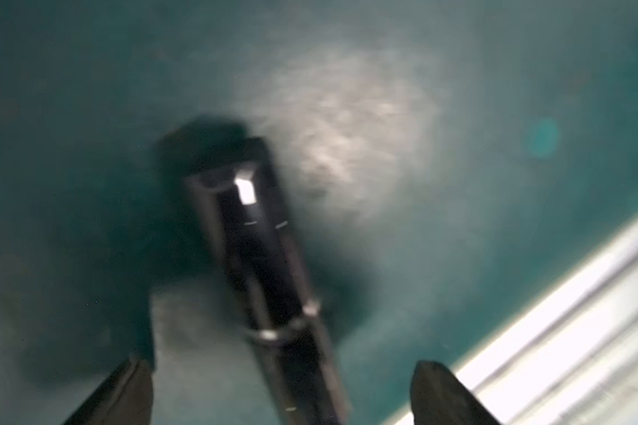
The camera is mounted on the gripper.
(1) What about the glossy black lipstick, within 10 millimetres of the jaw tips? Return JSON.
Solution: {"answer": false}
